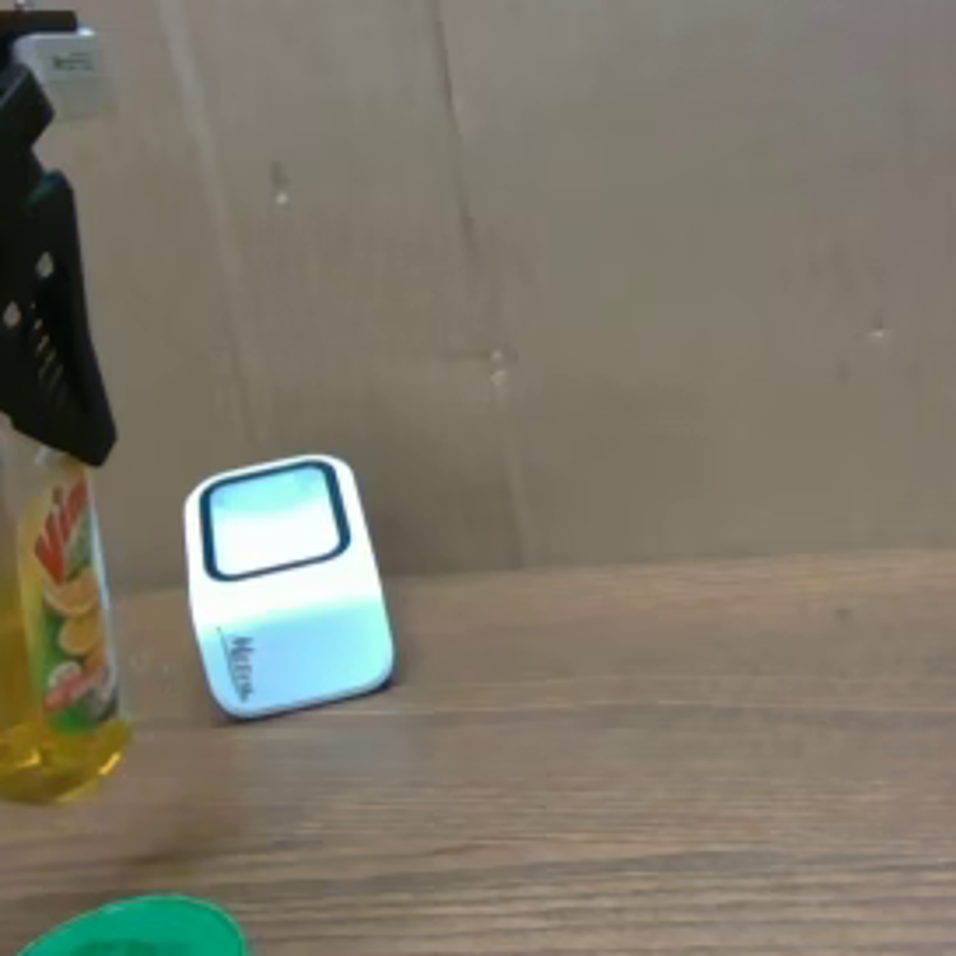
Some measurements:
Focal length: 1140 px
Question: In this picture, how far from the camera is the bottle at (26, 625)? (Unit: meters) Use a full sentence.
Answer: The z-distance from the camera to the bottle at (26, 625) is 0.344 meters.

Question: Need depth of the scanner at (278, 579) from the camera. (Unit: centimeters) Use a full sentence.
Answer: In camera coordinates, the scanner at (278, 579) has a depth of 53.5 centimeters.

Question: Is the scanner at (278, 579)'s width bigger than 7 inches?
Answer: No

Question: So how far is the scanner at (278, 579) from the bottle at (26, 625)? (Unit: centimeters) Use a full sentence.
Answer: The scanner at (278, 579) and the bottle at (26, 625) are 19.9 centimeters apart.

